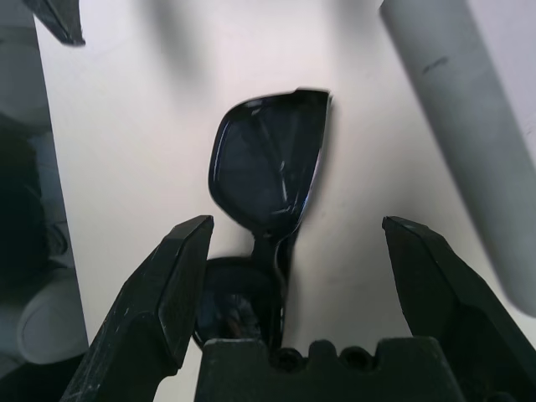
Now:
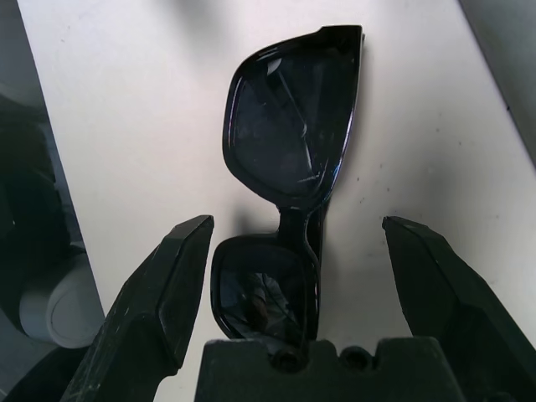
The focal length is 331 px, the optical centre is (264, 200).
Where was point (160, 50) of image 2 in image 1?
[157, 91]
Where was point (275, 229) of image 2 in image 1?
[250, 253]
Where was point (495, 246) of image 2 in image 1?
hidden
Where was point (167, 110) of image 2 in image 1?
[159, 143]
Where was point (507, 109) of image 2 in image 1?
[449, 163]
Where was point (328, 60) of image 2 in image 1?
[300, 114]
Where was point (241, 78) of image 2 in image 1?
[229, 121]
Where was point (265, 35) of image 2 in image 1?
[249, 86]
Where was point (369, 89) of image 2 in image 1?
[336, 138]
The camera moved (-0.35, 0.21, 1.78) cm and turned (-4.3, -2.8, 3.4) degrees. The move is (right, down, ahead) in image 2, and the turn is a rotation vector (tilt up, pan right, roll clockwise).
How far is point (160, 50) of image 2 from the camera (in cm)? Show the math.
In image 1: (157, 91)
Lens distortion: small
Corrected for the turn = (157, 91) rotated by (4.3, 2.8, -3.4) degrees = (165, 71)
Parallax in y = 71 - 50 = 21 px
Pixels from centre = 71 - 200 = -129 px
Depth = (focal length * move down - pixels from centre * move ahead) / parallax = (331 * 0.21 - (-129) * 1.78) / 21 = (69.51 - (-229.62)) / 21 = 299.13 / 21 = 14.2 cm
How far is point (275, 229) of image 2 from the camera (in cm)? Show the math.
In image 1: (250, 253)
Lens distortion: small
Corrected for the turn = (250, 253) rotated by (4.3, 2.8, -3.4) degrees = (269, 228)
Parallax in x = 269 - 275 = -6 px, too small to triangulate
Depth ≈ 14.6 cm
